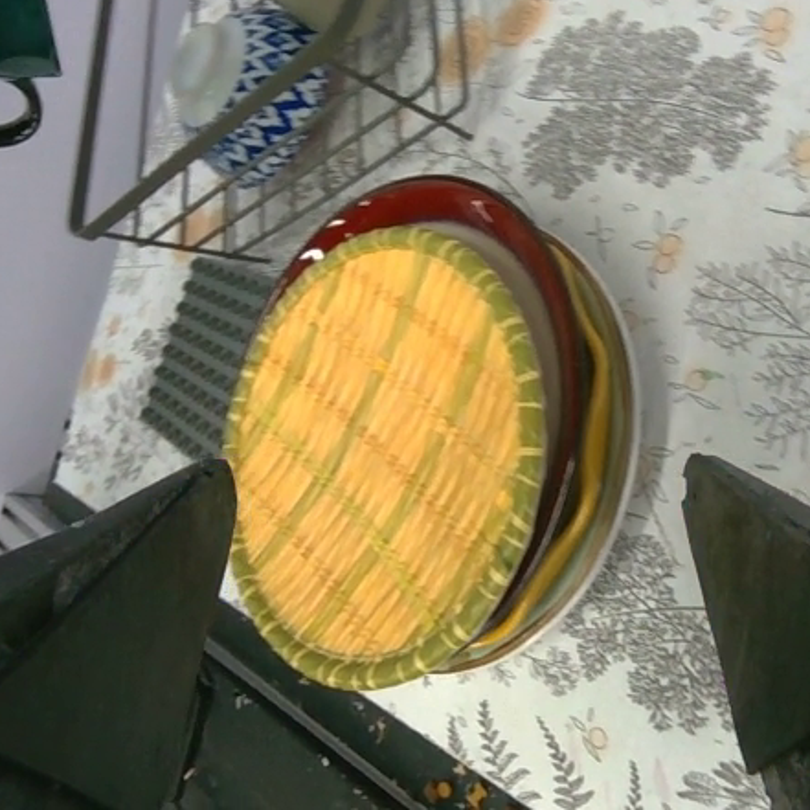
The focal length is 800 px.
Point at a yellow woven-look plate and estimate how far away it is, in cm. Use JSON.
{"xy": [386, 419], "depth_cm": 32.1}
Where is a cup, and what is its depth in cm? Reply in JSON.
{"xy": [234, 52], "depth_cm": 45.4}
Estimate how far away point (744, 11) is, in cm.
32.0
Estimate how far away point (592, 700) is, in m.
0.302
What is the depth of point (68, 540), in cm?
10.0
